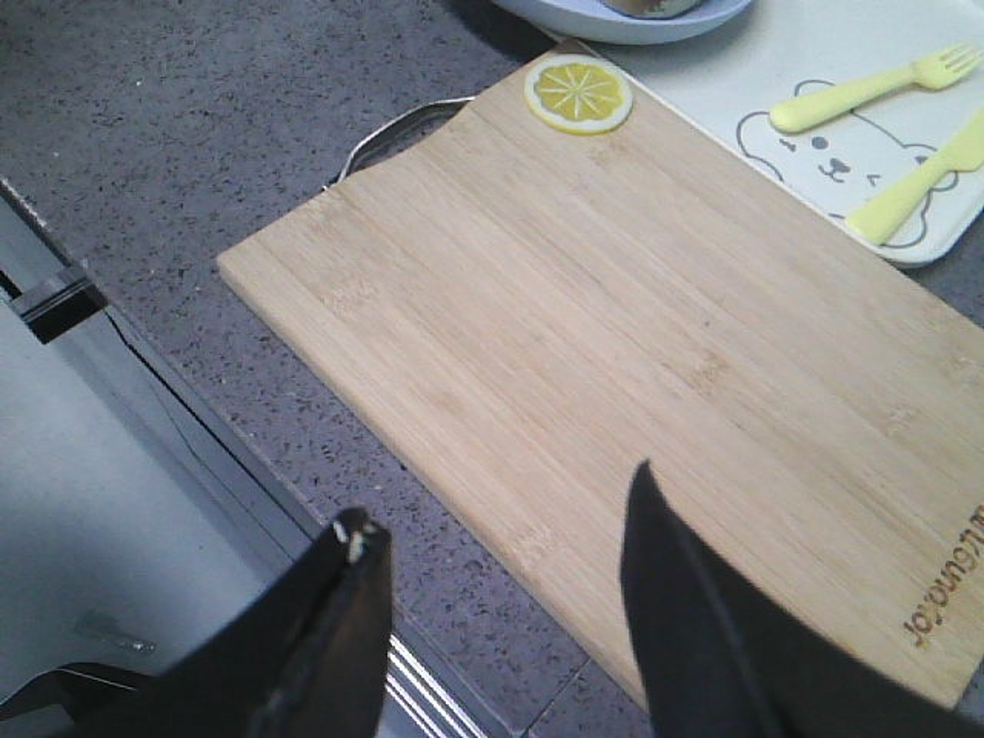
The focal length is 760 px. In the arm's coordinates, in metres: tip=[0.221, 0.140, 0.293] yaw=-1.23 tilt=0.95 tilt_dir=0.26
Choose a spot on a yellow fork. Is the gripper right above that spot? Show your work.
Yellow fork: pixel (877, 89)
Going straight down, the gripper lands at: (454, 717)
Gap right in the image ≈ 0.243 m
Gap up in the image ≈ 0.335 m
Image right, in the arm's axes = (cos(yaw), sin(yaw)) = (cos(-1.23), sin(-1.23)) = (0.334, -0.942)
Image up, in the arm's axes = (-sin(yaw), cos(yaw)) = (0.942, 0.334)
Move = gap right × image right + gap up × image up = 0.243 × (0.334, -0.942) + 0.335 × (0.942, 0.334) = (0.397, -0.117) m
Target = tip + move = (0.221, 0.140) + (0.397, -0.117) = (0.618, 0.023) m
Length of the move = √(0.397² + (-0.117)²) = 0.414 m
Lined up (within 0.02 m)? 0.414 ≥ 0.02, so no
